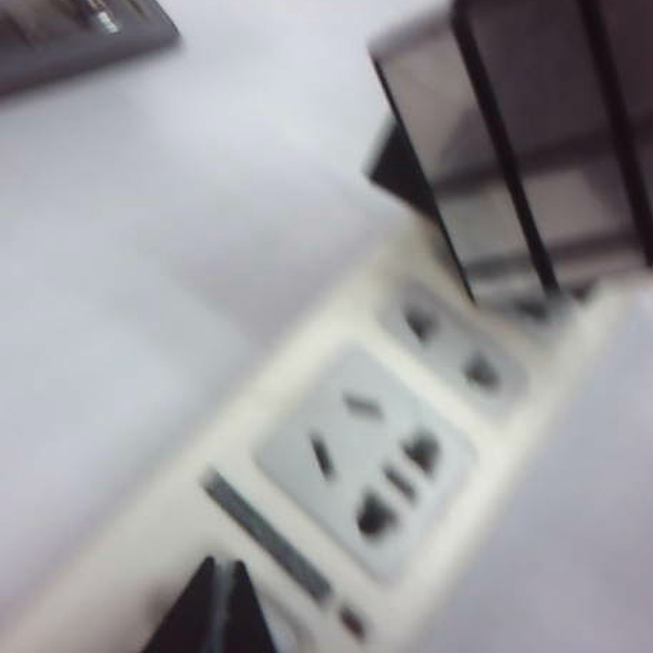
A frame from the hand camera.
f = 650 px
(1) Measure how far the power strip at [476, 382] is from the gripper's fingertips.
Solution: 7.1 centimeters.
